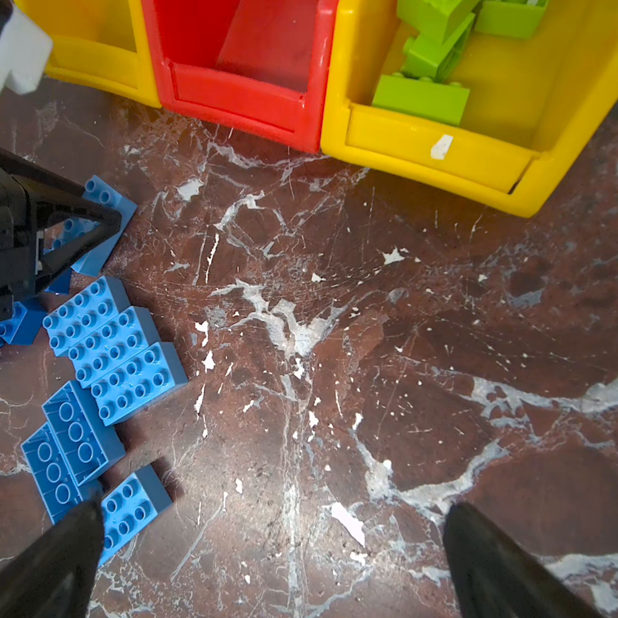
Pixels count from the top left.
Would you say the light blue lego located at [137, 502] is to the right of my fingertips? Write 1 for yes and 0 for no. 0
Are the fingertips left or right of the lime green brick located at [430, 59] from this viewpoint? Left.
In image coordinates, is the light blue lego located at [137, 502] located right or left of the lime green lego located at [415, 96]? Left.
